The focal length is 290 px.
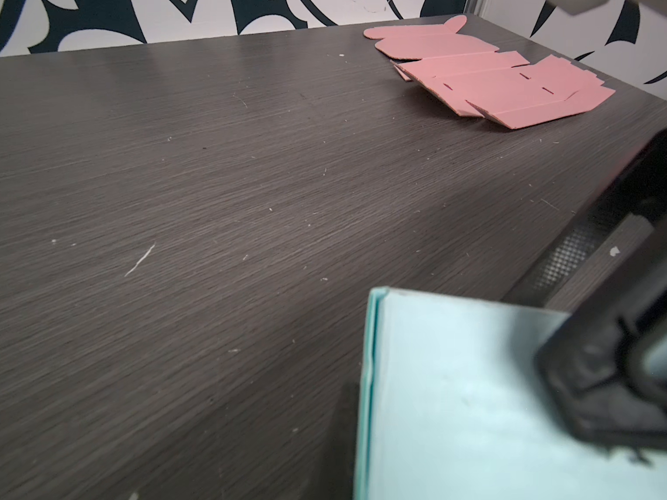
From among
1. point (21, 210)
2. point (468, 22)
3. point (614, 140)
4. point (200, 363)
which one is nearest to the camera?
point (200, 363)

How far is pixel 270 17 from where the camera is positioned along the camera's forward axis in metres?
0.466

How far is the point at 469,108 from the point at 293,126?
0.649ft

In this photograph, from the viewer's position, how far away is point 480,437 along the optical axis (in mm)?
66

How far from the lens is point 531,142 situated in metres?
0.290

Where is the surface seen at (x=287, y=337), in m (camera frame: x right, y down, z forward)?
(-0.024, 0.045, 0.168)

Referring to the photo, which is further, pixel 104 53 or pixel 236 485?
pixel 104 53

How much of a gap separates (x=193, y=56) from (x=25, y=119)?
0.178 metres

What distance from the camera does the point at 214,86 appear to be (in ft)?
1.091

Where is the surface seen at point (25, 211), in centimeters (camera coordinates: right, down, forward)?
(-20.1, -2.5, 21.9)

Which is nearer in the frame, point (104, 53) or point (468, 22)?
point (104, 53)

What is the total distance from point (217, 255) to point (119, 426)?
3.55 inches

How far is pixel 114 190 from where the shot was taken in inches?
9.16

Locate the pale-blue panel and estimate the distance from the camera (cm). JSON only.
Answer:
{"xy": [459, 415], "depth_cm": 6.9}

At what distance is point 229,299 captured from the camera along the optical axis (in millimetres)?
182

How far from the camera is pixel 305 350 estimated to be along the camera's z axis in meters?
0.164

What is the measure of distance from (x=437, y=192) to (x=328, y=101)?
0.167m

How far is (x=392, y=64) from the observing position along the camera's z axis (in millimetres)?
393
